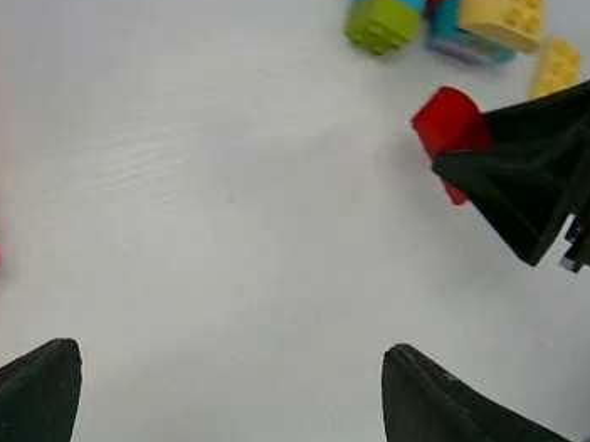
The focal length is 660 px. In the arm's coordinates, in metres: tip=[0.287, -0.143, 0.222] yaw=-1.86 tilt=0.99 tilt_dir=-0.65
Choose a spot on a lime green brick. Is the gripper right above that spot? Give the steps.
Lime green brick: at (382, 22)
Spot straight below the gripper: (50, 320)
Error right in the picture ~ 0.178 m
Error up in the picture ~ 0.171 m
Picture right, in the arm's axes = (cos(yaw), sin(yaw)) = (cos(-1.86), sin(-1.86)) = (-0.285, -0.958)
Picture up, in the arm's axes = (-sin(yaw), cos(yaw)) = (0.958, -0.285)
Move = error right * picture right + error up * picture up = 0.178 * (-0.285, -0.958) + 0.171 * (0.958, -0.285) = (0.113, -0.219) m
Target = tip + move = (0.287, -0.143) + (0.113, -0.219) = (0.400, -0.362) m
Length of the move = sqrt(0.113**2 + (-0.219)**2) = 0.246 m
Lined up (within 0.02 m)? 0.246 >= 0.02, so no
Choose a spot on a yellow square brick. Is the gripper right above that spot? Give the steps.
Yellow square brick: at (501, 9)
Spot straight below the gripper: (50, 320)
Error right in the picture ~ 0.246 m
Error up in the picture ~ 0.183 m
Picture right, in the arm's axes = (cos(yaw), sin(yaw)) = (cos(-1.86), sin(-1.86)) = (-0.285, -0.958)
Picture up, in the arm's axes = (-sin(yaw), cos(yaw)) = (0.958, -0.285)
Move = error right * picture right + error up * picture up = 0.246 * (-0.285, -0.958) + 0.183 * (0.958, -0.285) = (0.105, -0.288) m
Target = tip + move = (0.287, -0.143) + (0.105, -0.288) = (0.392, -0.431) m
Length of the move = sqrt(0.105**2 + (-0.288)**2) = 0.307 m
Lined up (within 0.02 m)? 0.307 >= 0.02, so no
